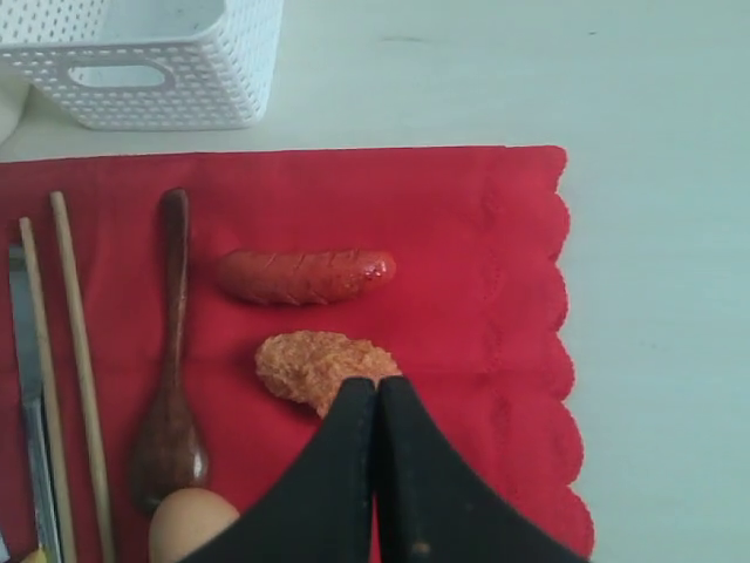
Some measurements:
### Sorting by position in the frame with the highest in the image listed first, which of the metal knife at <27, 351> or the egg at <191, 516> comes first?
The metal knife.

### Reading the photo right to left like a line of Arabic text, do you come to the egg at <191, 516> after or before the photo's centre?
After.

### Which direction should a lid resting on the metal knife at <27, 351> be shifted in the image to cover the egg at <191, 516> instead, right or left?
Right.

### To get the metal knife at <27, 351> farther from the gripper, should someone slide it left or right in the camera image?
Left.

